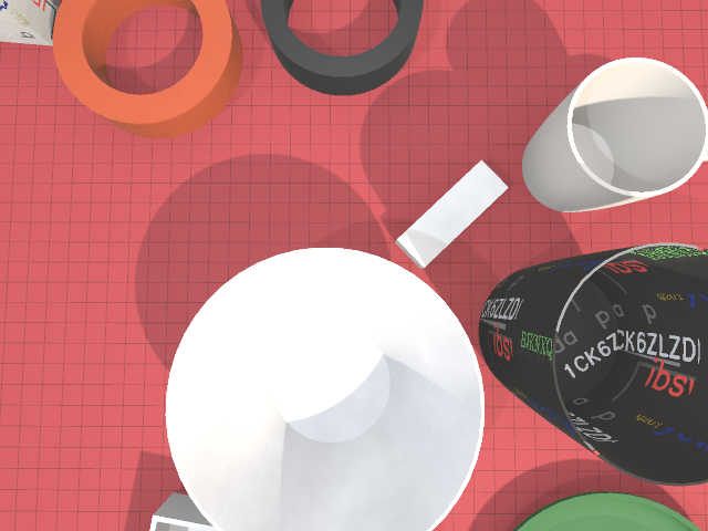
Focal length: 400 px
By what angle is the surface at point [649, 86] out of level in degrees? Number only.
88
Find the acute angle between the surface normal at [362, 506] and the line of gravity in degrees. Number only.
51
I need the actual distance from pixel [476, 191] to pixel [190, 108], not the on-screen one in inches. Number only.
7.3
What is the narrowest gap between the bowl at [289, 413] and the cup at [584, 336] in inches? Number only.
0.6
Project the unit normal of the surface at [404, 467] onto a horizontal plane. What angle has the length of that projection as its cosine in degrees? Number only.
39
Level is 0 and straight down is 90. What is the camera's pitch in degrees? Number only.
87
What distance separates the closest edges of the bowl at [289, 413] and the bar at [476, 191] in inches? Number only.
1.4
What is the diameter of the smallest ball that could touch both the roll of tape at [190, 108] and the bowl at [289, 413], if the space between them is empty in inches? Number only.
4.5
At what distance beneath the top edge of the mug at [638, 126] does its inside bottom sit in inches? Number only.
2.5
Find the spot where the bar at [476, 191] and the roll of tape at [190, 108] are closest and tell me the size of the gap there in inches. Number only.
5.8
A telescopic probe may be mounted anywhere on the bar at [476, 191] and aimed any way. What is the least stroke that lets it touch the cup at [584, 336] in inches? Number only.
1.6
